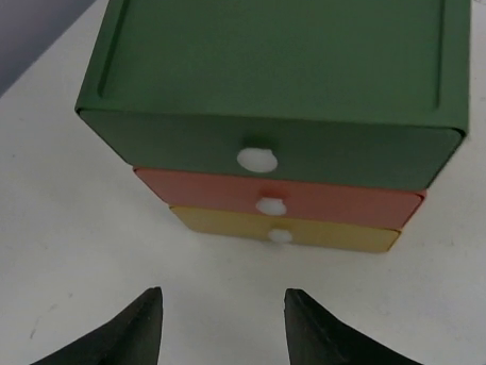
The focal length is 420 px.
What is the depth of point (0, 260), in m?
0.449
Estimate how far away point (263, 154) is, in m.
0.215
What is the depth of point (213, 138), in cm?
21.9
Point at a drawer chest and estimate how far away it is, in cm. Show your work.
Location: (285, 71)
Endpoints: (78, 113), (468, 113)
Size in the image = 468 − 78 = 390 px
Actual size ≈ 18.1 cm
Depth = focal length × actual size ÷ size in the image = 420 × 18.1 ÷ 390 = 19.5 cm
